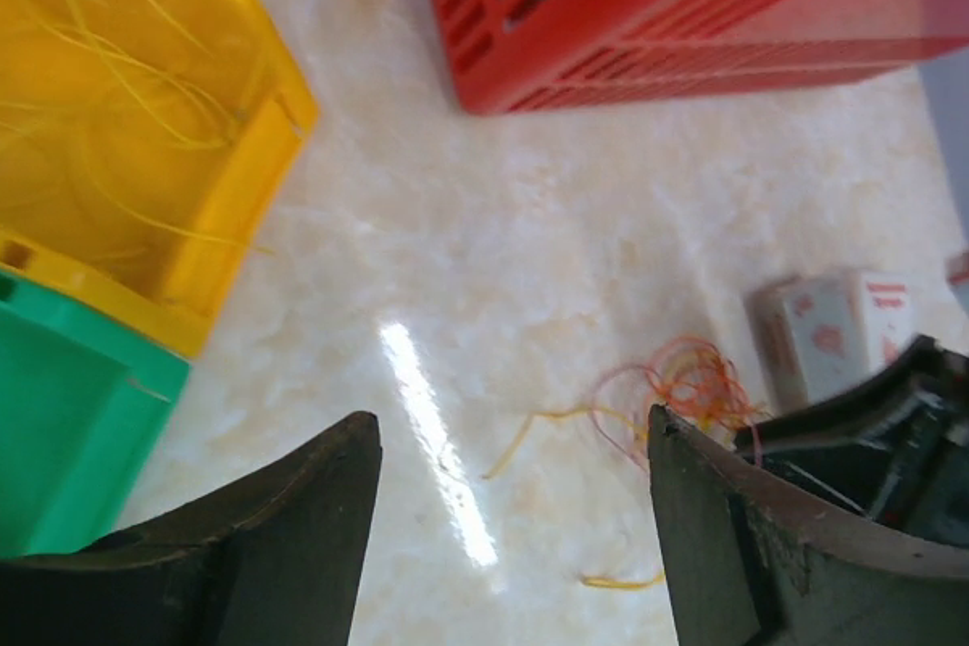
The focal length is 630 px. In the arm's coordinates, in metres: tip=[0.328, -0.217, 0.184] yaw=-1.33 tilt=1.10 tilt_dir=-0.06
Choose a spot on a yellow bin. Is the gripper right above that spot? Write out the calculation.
Yellow bin: at (149, 105)
Going straight down, the gripper lands at: (329, 431)
Error right in the picture: about -0.085 m
Error up in the picture: about 0.134 m
Picture right, in the arm's axes = (cos(yaw), sin(yaw)) = (cos(-1.33), sin(-1.33)) = (0.238, -0.971)
Picture up, in the arm's axes = (-sin(yaw), cos(yaw)) = (0.971, 0.238)
Move = error right * picture right + error up * picture up = -0.085 * (0.238, -0.971) + 0.134 * (0.971, 0.238) = (0.110, 0.114) m
Goal = tip + move = (0.328, -0.217) + (0.110, 0.114) = (0.438, -0.103) m
Length of the move = sqrt(0.110^2 + 0.114^2) = 0.158 m
Lined up (within 0.02 m)? 0.158 >= 0.02, so no
